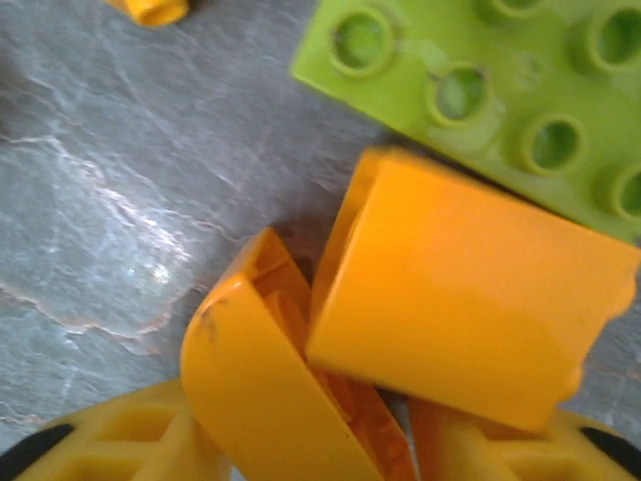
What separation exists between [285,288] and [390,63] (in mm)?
40

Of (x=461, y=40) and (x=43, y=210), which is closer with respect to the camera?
(x=461, y=40)

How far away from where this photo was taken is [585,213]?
0.061 meters

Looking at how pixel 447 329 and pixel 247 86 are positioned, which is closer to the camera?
pixel 447 329

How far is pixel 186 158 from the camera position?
81mm

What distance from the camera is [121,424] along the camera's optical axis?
0.213 feet

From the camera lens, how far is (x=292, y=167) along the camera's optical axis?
0.265ft

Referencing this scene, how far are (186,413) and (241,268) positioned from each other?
3.0 cm

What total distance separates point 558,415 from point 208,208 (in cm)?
7.7

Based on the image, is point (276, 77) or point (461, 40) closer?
point (461, 40)

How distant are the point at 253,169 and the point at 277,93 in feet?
0.052

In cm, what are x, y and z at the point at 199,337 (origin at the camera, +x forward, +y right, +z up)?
(5.6, -1.8, -1.4)

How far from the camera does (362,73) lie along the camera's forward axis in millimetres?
55

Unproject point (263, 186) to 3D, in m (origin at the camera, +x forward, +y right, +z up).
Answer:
(0.082, -0.013, 0.011)

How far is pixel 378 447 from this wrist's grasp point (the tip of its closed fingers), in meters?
0.027

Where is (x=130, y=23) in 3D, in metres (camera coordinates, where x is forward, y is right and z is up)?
(0.074, -0.037, 0.041)

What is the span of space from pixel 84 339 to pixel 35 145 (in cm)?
4.4

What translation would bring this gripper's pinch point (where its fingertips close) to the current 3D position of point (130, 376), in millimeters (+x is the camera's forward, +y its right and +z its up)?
(1, -47, 2)

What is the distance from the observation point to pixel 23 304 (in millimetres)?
89

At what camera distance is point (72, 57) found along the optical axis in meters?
0.076

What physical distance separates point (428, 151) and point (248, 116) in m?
0.037

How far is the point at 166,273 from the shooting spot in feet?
0.285

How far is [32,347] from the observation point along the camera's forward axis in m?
0.092

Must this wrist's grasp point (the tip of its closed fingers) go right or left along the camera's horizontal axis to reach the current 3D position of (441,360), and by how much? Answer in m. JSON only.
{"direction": "right", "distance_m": 0.016}
